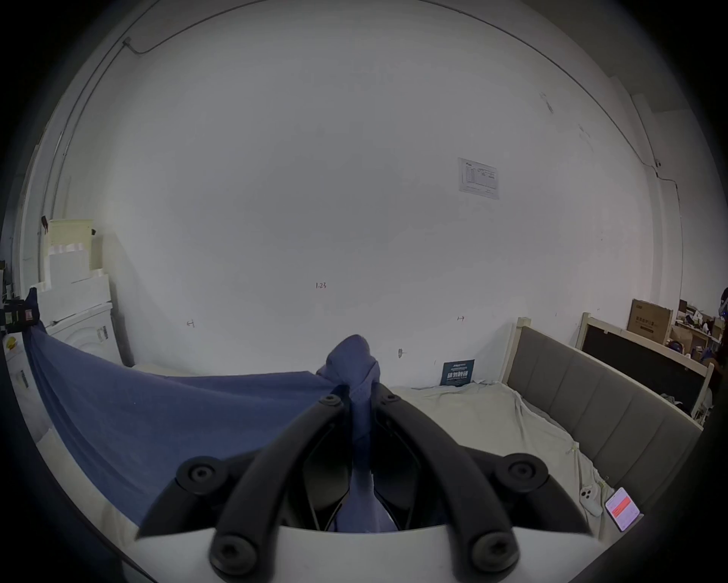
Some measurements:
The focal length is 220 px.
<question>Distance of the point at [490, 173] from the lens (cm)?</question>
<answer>Close to 79.3 centimeters.</answer>
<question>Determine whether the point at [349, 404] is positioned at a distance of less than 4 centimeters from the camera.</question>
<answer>Nope</answer>
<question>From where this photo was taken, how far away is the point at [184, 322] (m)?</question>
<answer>Around 0.776 meters.</answer>
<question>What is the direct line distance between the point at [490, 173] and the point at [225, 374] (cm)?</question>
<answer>Around 155.0 centimeters, point to point.</answer>
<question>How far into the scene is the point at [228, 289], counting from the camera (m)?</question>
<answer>Maybe 0.775 meters.</answer>
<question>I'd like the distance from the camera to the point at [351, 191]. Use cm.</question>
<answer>76.3 centimeters, roughly.</answer>
